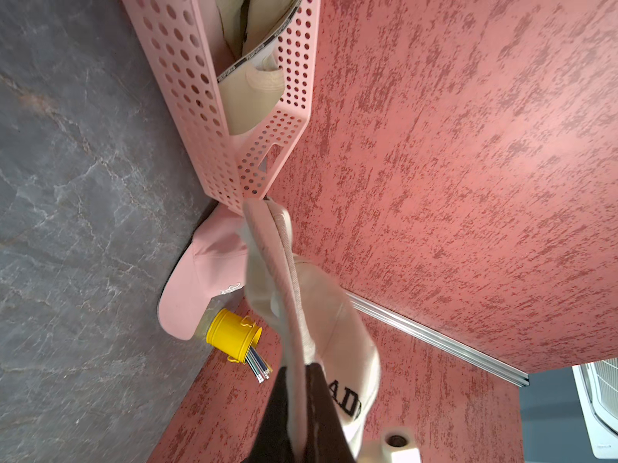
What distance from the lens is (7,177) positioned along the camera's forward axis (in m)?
0.174

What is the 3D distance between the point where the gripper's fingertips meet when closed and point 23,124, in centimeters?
24.0

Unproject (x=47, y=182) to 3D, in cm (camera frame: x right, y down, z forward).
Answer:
(-20.8, -3.7, 19.9)

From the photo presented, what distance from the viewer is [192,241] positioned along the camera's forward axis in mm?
418

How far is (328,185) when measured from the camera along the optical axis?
638 millimetres

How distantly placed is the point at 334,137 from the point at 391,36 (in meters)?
0.190

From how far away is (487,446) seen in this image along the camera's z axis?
2.545ft

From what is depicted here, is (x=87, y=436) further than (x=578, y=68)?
Yes

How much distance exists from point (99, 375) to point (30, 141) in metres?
0.301

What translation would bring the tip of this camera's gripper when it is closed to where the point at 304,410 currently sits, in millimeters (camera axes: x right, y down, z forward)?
(2, -6, -27)

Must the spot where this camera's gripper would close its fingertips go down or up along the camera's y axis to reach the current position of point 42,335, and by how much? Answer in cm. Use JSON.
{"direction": "down", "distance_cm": 4.3}

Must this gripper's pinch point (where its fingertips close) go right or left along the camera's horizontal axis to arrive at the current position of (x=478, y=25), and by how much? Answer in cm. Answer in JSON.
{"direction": "right", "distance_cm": 22.4}

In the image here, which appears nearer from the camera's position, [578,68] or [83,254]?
[83,254]

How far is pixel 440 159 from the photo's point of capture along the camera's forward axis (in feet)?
1.592

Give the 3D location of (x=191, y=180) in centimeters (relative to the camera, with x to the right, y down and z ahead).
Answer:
(-17.2, -7.0, 37.2)

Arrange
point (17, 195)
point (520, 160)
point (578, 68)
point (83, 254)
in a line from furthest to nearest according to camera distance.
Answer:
1. point (520, 160)
2. point (578, 68)
3. point (83, 254)
4. point (17, 195)

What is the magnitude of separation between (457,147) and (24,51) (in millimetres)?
532

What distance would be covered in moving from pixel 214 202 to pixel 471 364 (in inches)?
37.78

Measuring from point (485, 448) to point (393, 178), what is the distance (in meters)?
0.797

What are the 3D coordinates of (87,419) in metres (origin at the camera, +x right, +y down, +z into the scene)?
(-0.306, 0.242, 0.348)

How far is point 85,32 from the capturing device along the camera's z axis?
187 mm

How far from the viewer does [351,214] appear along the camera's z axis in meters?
0.677

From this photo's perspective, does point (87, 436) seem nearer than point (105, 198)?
No

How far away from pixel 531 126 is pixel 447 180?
0.139 meters

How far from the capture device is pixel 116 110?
0.757 feet

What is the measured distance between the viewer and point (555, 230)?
1.614ft

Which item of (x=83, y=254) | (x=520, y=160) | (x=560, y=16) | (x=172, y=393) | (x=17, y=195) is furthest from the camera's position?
(x=172, y=393)
